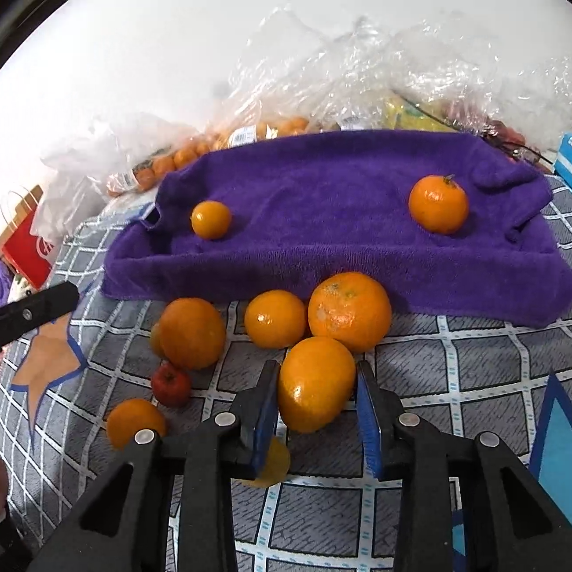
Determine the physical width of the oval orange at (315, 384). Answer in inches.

Roughly 1.2 in.

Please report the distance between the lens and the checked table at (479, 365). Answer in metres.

I'd estimate 0.118 m.

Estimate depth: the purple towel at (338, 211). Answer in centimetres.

I'd say 21.4 cm.

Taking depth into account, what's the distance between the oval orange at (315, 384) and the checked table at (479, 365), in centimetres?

Best guess: 8.6 cm.

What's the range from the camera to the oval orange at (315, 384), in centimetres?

Looks like 10.0 cm.

